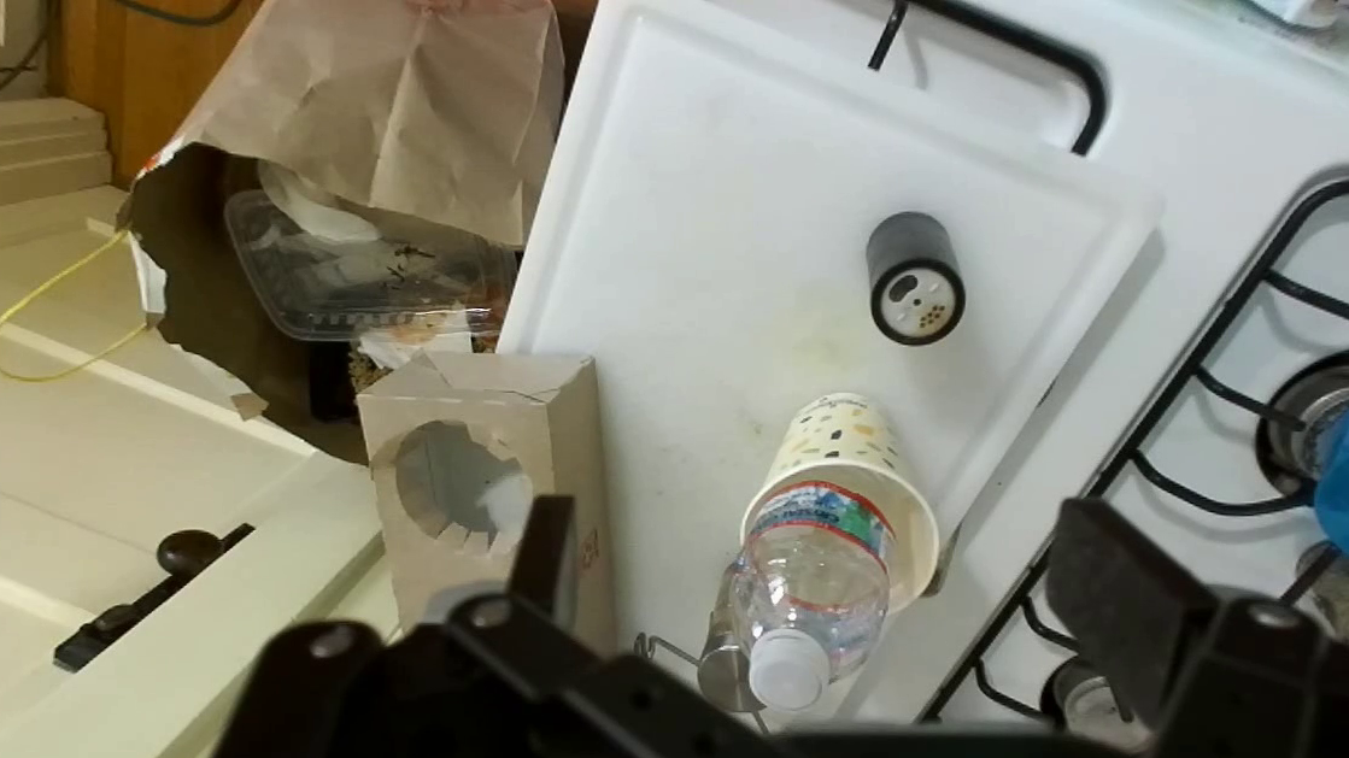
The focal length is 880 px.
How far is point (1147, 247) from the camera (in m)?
0.460
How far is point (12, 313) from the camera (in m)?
1.156
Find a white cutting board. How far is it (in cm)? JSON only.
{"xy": [742, 154], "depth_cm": 44.5}
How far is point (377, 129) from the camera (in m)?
0.643
